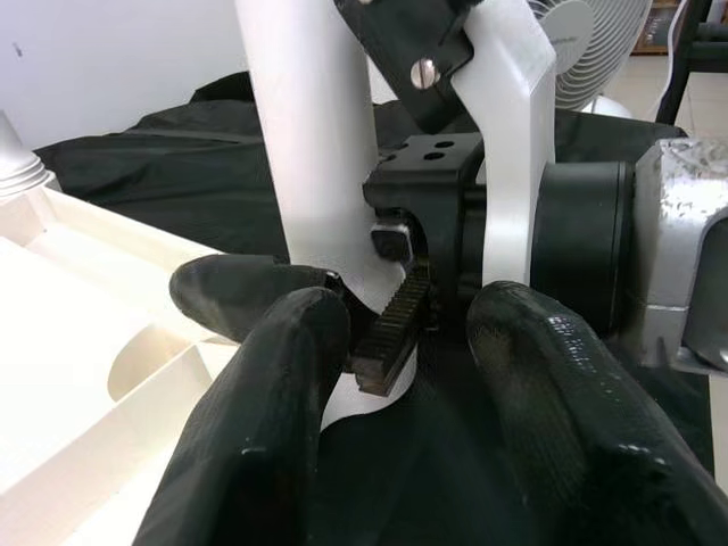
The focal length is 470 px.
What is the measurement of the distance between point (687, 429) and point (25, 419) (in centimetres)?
24.9

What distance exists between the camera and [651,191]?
99 mm

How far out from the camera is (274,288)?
0.401 feet

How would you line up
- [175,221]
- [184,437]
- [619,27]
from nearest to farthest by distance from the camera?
1. [184,437]
2. [175,221]
3. [619,27]

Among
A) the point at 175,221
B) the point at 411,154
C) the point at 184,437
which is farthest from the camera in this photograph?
the point at 175,221

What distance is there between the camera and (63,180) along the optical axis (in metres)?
0.41

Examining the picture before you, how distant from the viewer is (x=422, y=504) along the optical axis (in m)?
0.15

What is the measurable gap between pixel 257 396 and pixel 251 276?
7.0 centimetres

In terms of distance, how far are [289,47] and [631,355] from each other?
11.9 centimetres

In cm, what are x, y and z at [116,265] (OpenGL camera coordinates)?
(-16.0, 0.3, -29.2)

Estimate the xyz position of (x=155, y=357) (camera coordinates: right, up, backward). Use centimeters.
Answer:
(-8.8, -3.6, -18.9)

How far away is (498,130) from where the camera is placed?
0.10 meters

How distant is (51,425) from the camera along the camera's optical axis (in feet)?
0.56

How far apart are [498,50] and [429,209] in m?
0.04

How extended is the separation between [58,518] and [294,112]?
14.8cm

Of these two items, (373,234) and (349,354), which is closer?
(349,354)

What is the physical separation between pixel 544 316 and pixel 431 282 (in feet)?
0.17

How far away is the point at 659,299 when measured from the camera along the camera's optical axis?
0.324 ft

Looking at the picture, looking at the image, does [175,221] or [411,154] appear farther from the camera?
[175,221]

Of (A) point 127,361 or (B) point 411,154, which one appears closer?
(B) point 411,154

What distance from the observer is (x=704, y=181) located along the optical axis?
9.3 cm

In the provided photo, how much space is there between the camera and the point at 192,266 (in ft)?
0.47

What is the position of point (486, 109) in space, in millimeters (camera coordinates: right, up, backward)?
(25, 35, -100)
